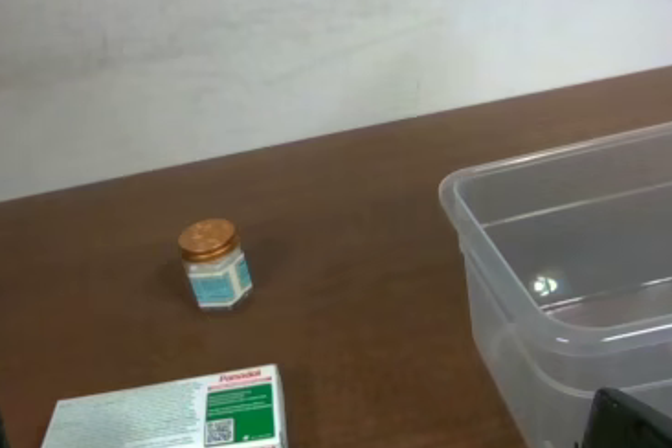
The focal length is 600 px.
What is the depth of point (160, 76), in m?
0.598
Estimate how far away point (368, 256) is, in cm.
43.1
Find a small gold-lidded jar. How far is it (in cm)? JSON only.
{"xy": [212, 248], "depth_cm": 38.8}
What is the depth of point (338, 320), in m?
0.378
